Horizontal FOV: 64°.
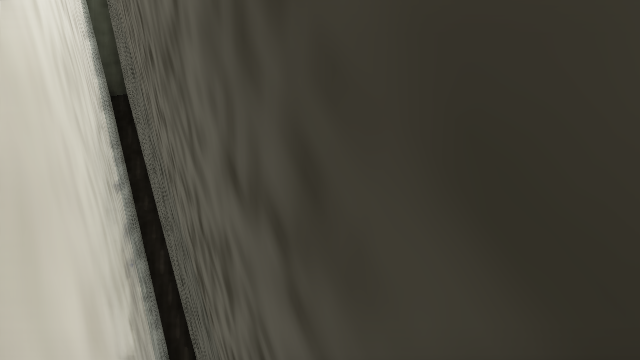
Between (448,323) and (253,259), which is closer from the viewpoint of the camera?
(448,323)

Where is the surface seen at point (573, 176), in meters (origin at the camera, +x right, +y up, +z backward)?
(0.040, 0.001, -0.080)

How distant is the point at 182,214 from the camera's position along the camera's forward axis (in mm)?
931

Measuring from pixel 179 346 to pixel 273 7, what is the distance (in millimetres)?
2117

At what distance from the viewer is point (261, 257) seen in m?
0.33

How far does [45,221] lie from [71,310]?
0.04 m

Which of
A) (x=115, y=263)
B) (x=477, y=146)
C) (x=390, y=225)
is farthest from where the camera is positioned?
(x=115, y=263)

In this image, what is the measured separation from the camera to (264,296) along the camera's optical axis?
350mm

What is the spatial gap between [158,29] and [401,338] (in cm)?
55.0

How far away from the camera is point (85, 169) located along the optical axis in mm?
419

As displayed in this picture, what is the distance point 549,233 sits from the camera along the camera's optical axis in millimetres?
88

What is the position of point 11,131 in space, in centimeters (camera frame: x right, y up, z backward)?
(-10.9, 1.7, -18.0)

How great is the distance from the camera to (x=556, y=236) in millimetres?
86

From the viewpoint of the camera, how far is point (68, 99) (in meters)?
0.42

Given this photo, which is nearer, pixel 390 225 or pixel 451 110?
pixel 451 110

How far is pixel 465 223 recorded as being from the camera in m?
0.11

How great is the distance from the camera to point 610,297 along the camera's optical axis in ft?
0.26

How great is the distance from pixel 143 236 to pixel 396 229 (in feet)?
8.12

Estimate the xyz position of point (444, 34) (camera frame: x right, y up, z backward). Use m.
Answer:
(0.025, 0.029, -0.102)

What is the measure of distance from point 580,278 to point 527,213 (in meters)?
0.01

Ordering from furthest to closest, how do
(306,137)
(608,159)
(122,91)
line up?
(122,91), (306,137), (608,159)

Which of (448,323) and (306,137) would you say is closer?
(448,323)

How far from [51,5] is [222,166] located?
0.791 feet
